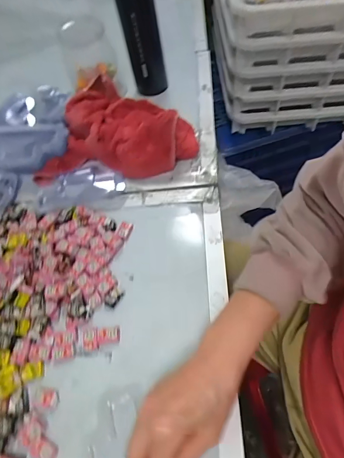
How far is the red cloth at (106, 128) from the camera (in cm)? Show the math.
Edges: (46, 162), (198, 154)
True size ≈ 24.4 cm
Apparent size = √((198 - 46)² + (162 - 154)²) = 152 px
Focal length ≈ 340 px
Depth = focal length · true size / apparent size = 340 · 24.4 / 152 = 54.6 cm
